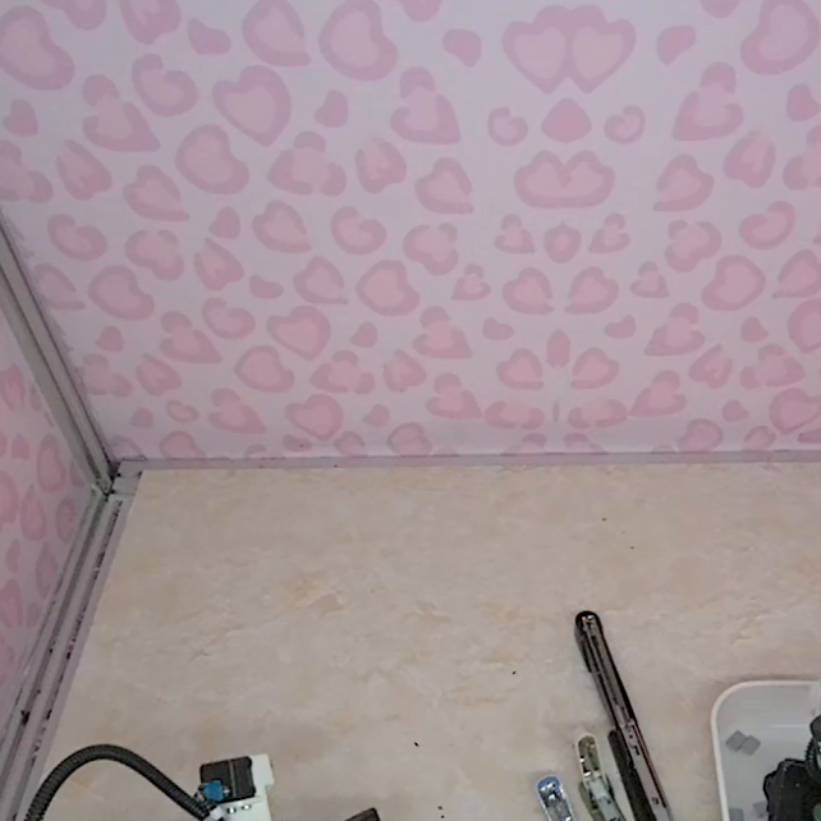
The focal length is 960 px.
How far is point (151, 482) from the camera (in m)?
1.228
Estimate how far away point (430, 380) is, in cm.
117.8
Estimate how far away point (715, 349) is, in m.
1.141
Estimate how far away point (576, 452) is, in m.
1.257
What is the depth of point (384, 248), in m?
1.040
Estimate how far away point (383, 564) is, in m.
1.134
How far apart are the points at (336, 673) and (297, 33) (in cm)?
63.1
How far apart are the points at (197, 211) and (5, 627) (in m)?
0.504
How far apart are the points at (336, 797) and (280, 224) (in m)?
0.600
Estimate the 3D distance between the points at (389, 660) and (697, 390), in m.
0.502
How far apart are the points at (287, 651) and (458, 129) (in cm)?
57.4
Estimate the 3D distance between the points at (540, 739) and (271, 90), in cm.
68.9
